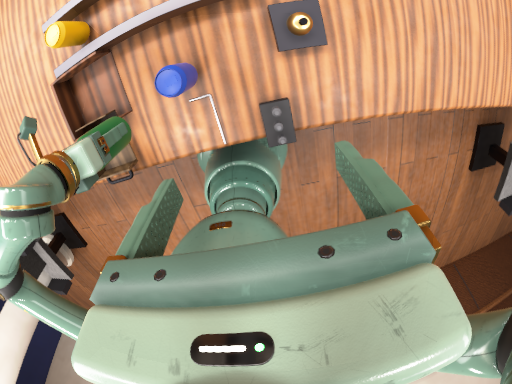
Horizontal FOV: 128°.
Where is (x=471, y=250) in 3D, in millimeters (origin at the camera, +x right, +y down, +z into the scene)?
(3126, 849, 2191)

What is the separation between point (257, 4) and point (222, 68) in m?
0.17

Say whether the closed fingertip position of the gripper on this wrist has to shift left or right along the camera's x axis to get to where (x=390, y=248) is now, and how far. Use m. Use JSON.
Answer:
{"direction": "right", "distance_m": 0.037}

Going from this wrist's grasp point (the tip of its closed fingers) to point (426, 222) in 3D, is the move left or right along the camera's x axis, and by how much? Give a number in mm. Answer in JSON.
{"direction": "right", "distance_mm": 65}

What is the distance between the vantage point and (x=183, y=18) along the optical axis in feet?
1.28

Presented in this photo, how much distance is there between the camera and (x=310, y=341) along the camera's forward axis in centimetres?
3.9

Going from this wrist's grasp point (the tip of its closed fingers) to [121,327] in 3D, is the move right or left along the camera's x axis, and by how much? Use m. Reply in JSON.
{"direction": "left", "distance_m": 0.036}

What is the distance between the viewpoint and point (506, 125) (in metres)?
1.17

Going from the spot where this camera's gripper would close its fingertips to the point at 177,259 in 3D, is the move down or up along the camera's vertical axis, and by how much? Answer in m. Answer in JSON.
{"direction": "down", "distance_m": 0.035}

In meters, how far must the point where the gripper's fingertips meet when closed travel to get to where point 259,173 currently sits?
0.71

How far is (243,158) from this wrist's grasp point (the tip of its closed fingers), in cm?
71.4

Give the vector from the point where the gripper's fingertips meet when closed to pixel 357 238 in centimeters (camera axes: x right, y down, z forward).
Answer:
(3.0, 2.6, -9.3)

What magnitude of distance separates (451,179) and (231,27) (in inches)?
83.64

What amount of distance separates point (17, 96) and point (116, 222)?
148.6 centimetres

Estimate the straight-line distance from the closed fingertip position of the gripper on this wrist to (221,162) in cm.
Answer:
73.5

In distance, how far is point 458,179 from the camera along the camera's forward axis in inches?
59.63

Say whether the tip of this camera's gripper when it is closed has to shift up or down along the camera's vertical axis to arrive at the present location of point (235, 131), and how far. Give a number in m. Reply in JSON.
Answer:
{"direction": "up", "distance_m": 0.137}

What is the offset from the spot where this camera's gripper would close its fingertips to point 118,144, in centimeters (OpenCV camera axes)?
(-23.2, -6.7, 18.2)

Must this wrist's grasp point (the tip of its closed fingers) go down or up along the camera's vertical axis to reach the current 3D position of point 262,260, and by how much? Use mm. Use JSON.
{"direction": "down", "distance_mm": 32}

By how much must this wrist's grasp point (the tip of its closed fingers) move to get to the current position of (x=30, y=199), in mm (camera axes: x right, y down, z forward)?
(-229, 21, 0)
